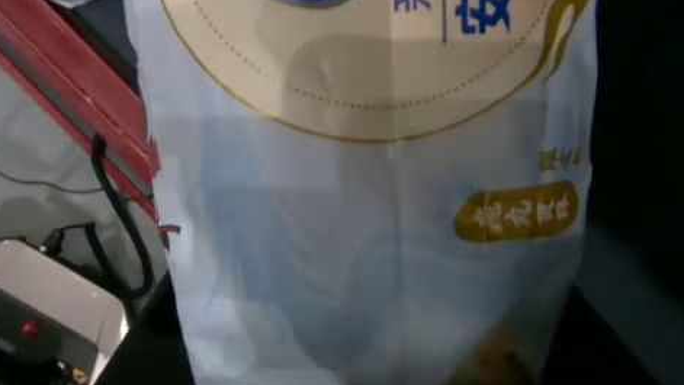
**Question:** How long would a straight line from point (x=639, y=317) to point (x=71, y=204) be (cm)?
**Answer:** 115.6

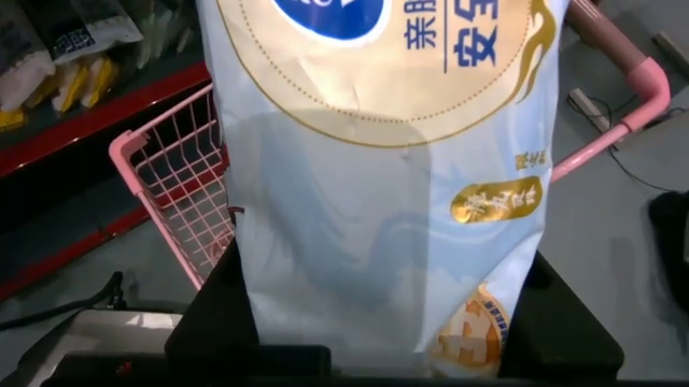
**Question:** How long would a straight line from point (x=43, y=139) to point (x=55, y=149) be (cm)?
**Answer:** 2.6

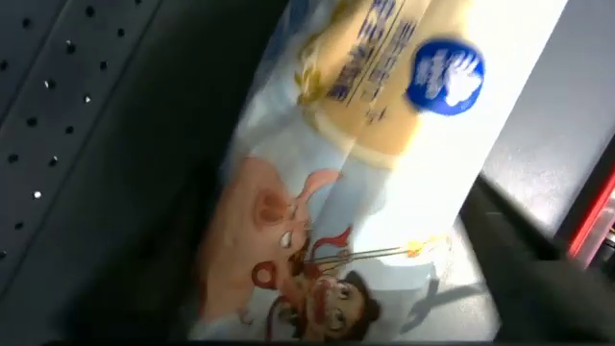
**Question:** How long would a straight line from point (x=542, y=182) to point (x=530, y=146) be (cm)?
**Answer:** 1.9

